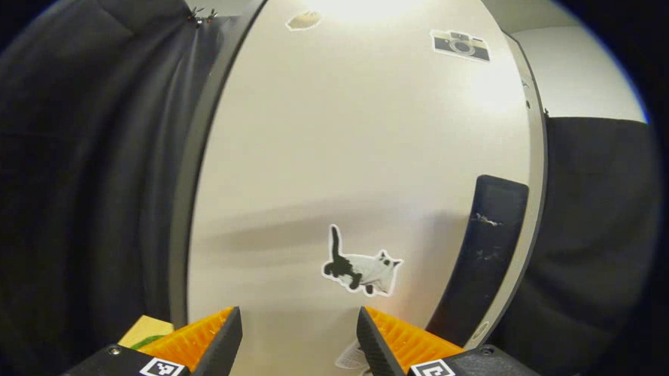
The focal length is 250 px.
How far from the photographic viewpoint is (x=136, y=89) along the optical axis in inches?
19.32

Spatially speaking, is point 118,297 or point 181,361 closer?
point 181,361

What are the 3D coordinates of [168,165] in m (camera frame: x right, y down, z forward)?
(-0.549, -0.097, 0.662)

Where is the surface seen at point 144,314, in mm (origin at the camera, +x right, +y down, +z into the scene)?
(-678, 517, 545)

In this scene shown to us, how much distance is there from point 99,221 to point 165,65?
0.65 metres

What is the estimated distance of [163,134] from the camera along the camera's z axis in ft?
2.15

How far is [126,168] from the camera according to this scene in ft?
1.71

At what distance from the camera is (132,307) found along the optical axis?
0.49m

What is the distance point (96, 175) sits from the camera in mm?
400

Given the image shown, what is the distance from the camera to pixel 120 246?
0.49 meters

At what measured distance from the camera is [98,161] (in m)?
0.40

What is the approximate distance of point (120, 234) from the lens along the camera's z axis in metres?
0.50

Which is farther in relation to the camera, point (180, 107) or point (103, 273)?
point (180, 107)

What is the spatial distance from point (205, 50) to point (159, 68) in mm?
215

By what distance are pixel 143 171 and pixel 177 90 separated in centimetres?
36.4

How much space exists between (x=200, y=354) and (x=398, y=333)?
104mm

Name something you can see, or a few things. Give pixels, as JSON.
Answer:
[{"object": "white door panel", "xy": [363, 159]}]

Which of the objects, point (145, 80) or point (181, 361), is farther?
point (145, 80)
